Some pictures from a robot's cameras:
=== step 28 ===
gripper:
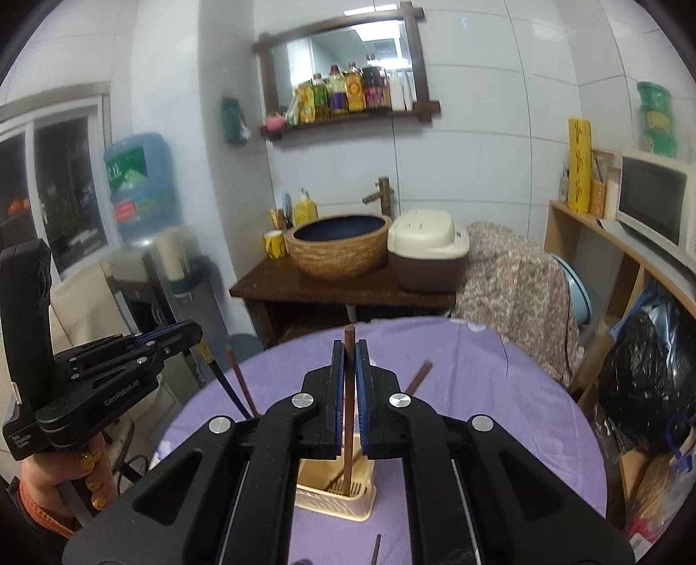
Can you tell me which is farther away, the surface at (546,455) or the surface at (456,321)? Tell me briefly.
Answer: The surface at (456,321) is farther.
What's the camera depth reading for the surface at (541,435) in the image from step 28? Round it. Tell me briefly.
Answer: Around 0.29 m.
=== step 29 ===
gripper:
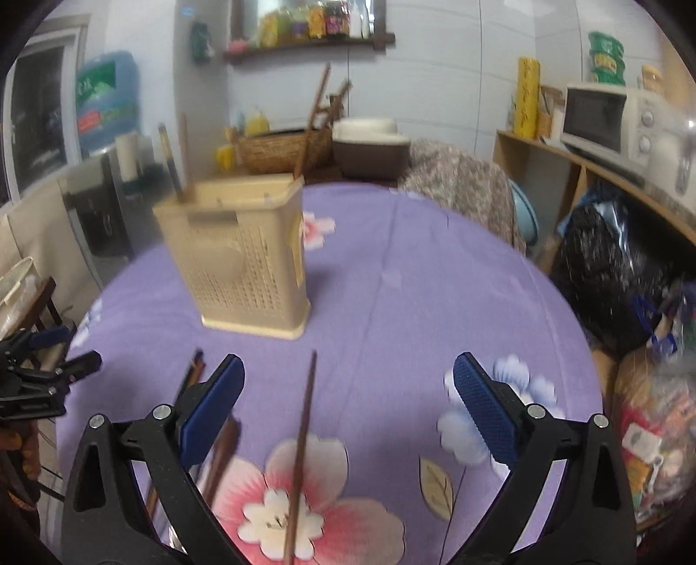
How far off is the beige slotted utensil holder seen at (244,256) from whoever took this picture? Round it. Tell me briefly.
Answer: The camera is 0.22 m from the beige slotted utensil holder seen at (244,256).
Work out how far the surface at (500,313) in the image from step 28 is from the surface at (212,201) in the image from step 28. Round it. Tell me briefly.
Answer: About 1.01 m, straight-line.
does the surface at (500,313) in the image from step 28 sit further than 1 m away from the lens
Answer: Nope
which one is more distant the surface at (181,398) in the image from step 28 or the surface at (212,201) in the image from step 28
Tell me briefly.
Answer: The surface at (181,398) in the image from step 28 is further.
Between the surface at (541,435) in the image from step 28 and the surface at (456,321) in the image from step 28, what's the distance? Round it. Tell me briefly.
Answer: Roughly 0.33 m.
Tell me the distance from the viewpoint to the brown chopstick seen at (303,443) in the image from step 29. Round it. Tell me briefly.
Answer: Roughly 0.19 m from the viewpoint.
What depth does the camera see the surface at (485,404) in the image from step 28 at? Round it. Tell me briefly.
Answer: 0.38 m or so.
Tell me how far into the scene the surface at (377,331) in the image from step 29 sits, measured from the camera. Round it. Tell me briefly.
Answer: Close to 0.29 m.
